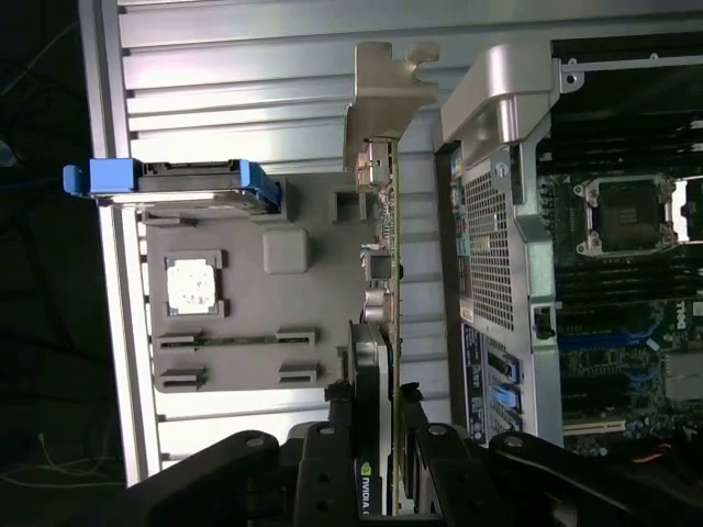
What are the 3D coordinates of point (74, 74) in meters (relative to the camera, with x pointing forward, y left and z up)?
(1.245, 0.805, 0.568)

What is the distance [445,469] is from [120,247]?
16.39 inches

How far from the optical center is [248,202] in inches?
11.73

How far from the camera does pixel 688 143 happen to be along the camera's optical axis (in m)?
0.40

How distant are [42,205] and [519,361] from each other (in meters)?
1.43

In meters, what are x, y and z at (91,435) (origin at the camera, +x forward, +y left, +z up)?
(1.291, 0.781, -0.503)

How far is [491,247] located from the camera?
0.31 meters

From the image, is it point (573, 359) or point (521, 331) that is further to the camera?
point (573, 359)

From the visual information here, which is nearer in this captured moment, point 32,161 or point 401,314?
point 401,314

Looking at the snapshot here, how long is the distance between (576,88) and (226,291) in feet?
1.07

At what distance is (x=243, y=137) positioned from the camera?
0.42m

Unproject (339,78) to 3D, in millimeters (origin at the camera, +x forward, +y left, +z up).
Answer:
(415, 10, 184)

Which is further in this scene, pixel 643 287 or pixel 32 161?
pixel 32 161

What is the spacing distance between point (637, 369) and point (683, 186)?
0.18m

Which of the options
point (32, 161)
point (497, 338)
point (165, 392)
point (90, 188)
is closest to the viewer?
point (90, 188)

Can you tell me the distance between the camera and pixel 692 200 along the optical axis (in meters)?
0.41

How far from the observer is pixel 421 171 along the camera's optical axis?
42.0 cm

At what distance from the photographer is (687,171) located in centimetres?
40.6

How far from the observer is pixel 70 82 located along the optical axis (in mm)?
1246

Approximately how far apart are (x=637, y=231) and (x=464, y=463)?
0.41m

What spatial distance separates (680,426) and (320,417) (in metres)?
0.35

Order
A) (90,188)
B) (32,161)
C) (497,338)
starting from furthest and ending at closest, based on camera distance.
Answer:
(32,161)
(497,338)
(90,188)

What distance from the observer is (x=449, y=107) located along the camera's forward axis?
33.8 cm
